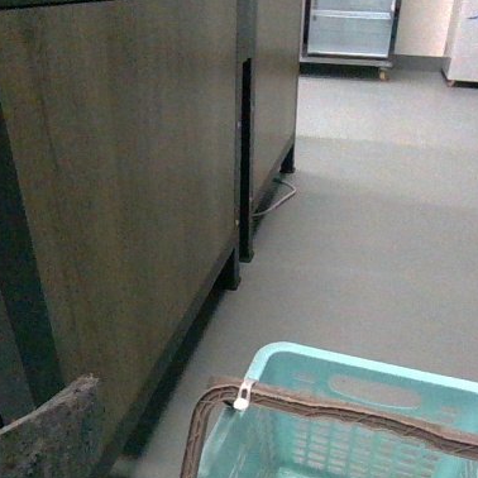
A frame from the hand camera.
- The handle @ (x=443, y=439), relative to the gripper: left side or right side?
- right
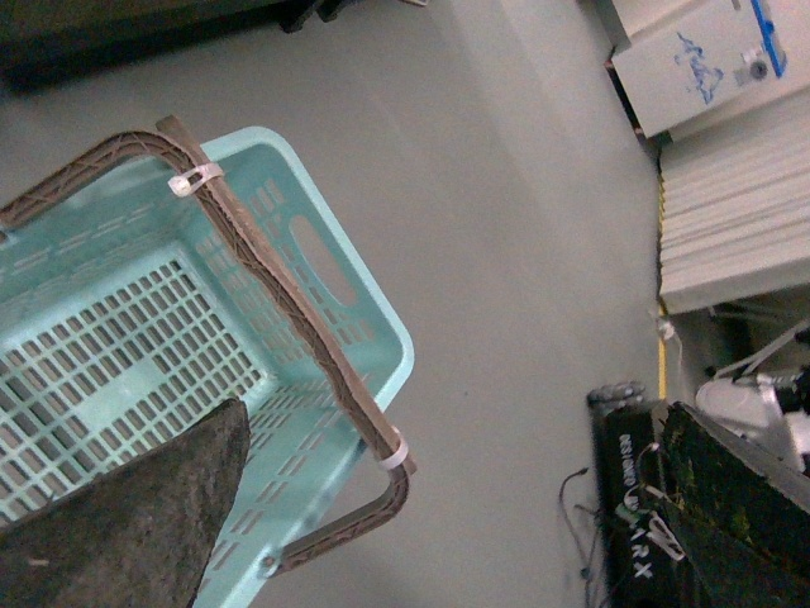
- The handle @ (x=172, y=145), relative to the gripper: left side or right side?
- left
